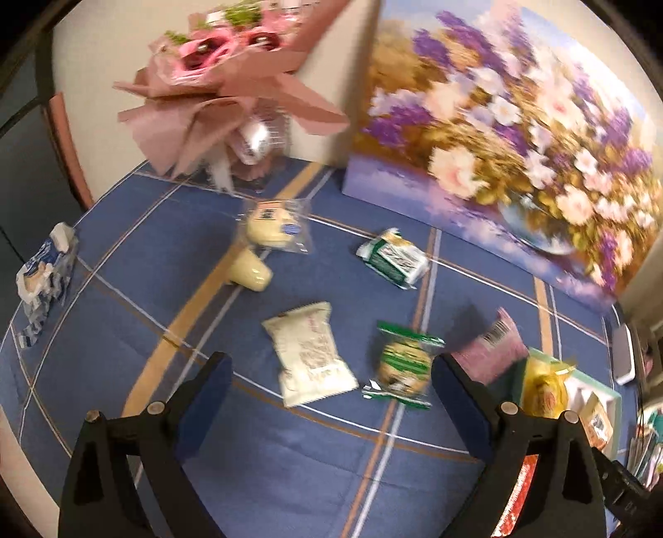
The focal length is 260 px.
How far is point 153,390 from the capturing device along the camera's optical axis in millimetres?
190

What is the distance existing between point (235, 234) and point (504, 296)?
1.245ft

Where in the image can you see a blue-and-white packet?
(43,273)

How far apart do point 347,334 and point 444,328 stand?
112 millimetres

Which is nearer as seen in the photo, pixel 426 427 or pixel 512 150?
pixel 426 427

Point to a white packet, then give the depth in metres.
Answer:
[310,353], 0.217 metres

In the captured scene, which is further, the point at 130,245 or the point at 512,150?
the point at 130,245

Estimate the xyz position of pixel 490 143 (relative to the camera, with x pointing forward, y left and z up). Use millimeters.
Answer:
(248, -211, 185)

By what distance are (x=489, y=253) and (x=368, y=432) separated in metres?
0.321

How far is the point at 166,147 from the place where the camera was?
23.2 centimetres

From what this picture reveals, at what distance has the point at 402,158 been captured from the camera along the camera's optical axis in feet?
1.029

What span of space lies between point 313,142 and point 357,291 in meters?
0.305

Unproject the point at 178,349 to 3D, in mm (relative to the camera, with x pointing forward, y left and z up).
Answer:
(219, 154, -66)

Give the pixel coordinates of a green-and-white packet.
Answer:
(394, 258)

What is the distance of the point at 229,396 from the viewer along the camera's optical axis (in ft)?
0.660

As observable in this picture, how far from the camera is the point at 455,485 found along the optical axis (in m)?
0.162

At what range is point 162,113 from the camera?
0.647 feet

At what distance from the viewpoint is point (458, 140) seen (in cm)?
26.5

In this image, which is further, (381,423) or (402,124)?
(402,124)

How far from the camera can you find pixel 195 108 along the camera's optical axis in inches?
8.55

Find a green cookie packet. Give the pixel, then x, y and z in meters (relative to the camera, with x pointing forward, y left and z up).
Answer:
(404, 366), at (0.213, -0.066, -0.074)

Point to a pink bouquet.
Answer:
[215,82]

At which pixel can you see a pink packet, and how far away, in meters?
(490,349), 0.204 meters
